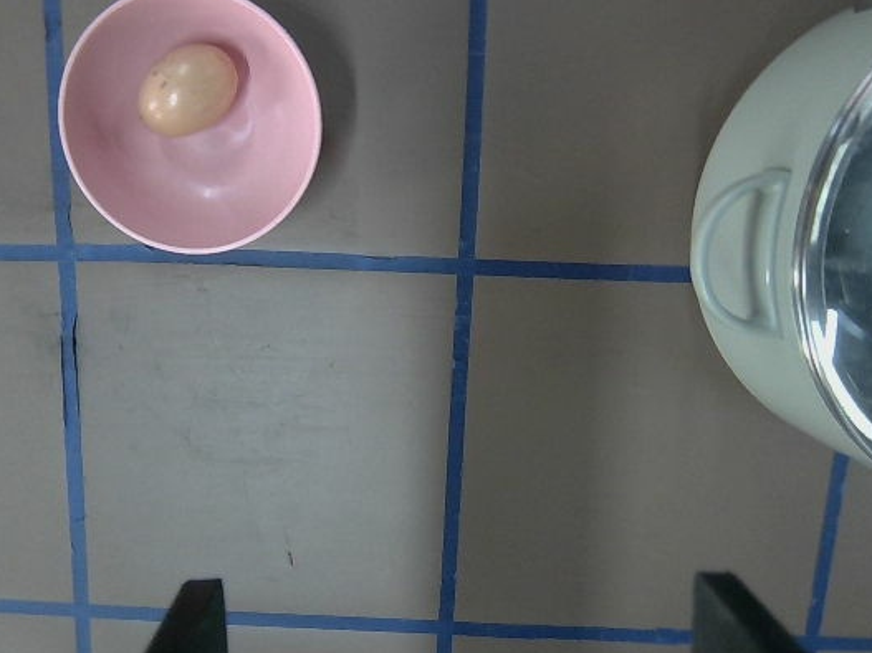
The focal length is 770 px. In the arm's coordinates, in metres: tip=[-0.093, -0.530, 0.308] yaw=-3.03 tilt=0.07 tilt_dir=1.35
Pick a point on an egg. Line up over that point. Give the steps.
Egg: pixel (187, 90)
Spot straight below the gripper: (425, 326)
Error right in the picture ≈ -0.129 m
Error up in the picture ≈ 0.137 m
Picture right, in the arm's axes = (cos(yaw), sin(yaw)) = (cos(-3.03), sin(-3.03)) = (-0.994, -0.111)
Picture up, in the arm's axes = (-sin(yaw), cos(yaw)) = (0.111, -0.994)
Move = error right · picture right + error up · picture up = -0.129 · (-0.994, -0.111) + 0.137 · (0.111, -0.994) = (0.143, -0.122) m
New position = tip + move = (-0.093, -0.530) + (0.143, -0.122) = (0.050, -0.652) m
Distance to move = √(0.143² + (-0.122)²) = 0.188 m
Already lined up (within 0.02 m)? 0.188 ≥ 0.02, so no
